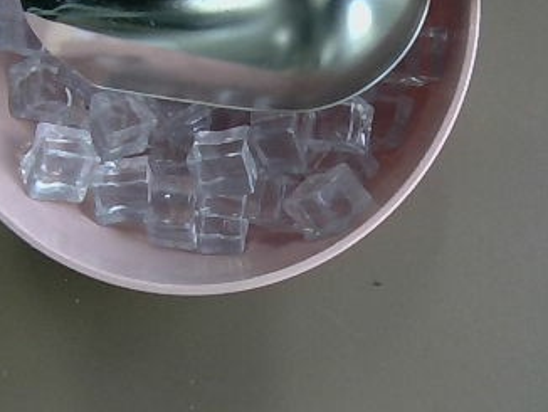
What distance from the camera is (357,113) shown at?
0.300m

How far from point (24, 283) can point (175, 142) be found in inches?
4.61

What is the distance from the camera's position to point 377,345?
1.159 ft

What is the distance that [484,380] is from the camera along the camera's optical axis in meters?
0.346

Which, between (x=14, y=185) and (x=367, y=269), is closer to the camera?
(x=14, y=185)

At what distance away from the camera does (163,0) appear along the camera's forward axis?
0.892 ft

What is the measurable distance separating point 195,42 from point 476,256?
163 millimetres

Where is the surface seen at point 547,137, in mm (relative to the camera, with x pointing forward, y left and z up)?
(353, -125, 32)

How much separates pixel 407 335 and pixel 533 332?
5.7 centimetres

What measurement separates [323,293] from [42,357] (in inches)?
5.38

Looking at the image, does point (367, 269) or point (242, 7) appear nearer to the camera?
point (242, 7)

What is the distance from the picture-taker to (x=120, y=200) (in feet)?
1.047

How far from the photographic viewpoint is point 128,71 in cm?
29.5

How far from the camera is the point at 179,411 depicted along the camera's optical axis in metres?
0.361

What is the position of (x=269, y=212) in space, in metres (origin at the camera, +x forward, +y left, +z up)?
(0.310, 0.002, -0.003)

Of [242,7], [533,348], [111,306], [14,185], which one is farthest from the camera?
[111,306]

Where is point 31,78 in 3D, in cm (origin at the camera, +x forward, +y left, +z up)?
(32.1, 9.7, 5.1)

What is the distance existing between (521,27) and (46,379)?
10.87 inches

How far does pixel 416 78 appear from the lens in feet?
0.990

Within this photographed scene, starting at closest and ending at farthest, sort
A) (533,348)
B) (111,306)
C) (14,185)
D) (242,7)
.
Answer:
1. (242,7)
2. (14,185)
3. (533,348)
4. (111,306)

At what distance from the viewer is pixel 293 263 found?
273 mm

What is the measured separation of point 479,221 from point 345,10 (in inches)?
5.41
